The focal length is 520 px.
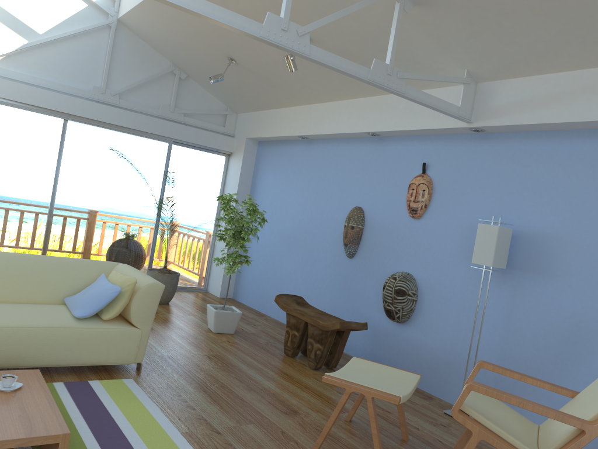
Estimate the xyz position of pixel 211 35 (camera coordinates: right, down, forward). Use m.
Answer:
(-0.93, -2.00, 5.50)

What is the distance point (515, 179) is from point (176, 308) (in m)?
3.85

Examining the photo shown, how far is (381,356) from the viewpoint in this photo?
15.8 feet

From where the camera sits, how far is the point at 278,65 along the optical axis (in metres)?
5.38

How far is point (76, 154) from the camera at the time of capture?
6.16 metres

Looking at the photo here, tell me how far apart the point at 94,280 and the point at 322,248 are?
251cm

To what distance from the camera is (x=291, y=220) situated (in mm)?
6261

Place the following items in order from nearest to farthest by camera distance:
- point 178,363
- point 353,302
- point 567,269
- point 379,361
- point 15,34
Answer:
point 567,269 → point 178,363 → point 379,361 → point 353,302 → point 15,34

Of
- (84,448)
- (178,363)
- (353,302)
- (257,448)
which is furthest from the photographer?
(353,302)

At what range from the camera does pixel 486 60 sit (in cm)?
380

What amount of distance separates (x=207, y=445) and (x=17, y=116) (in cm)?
466

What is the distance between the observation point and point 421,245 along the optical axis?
460cm

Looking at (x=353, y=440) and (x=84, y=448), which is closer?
(x=84, y=448)

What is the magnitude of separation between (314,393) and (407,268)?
1481 millimetres

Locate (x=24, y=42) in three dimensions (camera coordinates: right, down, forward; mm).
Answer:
(-3049, -2019, 5747)

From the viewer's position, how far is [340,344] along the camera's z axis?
445 centimetres

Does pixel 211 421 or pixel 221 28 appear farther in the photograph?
pixel 221 28

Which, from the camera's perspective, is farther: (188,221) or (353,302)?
(188,221)

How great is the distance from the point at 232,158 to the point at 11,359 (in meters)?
4.54

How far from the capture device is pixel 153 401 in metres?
3.20

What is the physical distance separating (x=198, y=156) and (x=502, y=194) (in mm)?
4334

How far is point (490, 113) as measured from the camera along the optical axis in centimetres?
397

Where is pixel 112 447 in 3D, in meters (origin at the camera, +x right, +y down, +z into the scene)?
(-0.91, 1.09, 2.53)
